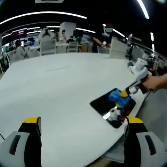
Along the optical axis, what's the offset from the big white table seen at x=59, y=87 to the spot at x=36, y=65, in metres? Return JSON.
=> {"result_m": 0.237}
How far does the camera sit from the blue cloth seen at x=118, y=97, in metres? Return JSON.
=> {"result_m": 0.323}
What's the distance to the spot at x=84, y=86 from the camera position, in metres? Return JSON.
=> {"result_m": 0.406}
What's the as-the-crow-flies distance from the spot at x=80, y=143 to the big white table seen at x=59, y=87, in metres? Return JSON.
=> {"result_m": 0.289}
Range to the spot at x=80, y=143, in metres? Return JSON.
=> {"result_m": 0.162}
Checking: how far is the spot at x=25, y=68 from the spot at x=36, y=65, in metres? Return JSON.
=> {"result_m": 0.123}
